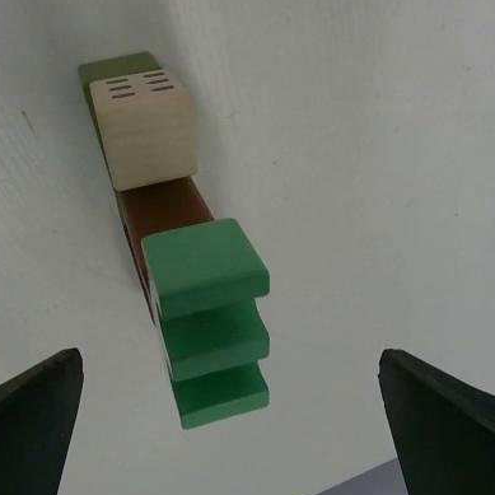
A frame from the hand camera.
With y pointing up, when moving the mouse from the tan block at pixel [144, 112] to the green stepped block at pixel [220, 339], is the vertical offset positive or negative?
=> Negative
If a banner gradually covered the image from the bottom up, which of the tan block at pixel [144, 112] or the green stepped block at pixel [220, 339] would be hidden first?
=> The green stepped block
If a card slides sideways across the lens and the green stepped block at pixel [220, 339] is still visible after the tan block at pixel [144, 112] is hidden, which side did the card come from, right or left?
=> Left
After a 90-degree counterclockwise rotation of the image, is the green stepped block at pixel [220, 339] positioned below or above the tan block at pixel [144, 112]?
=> Above
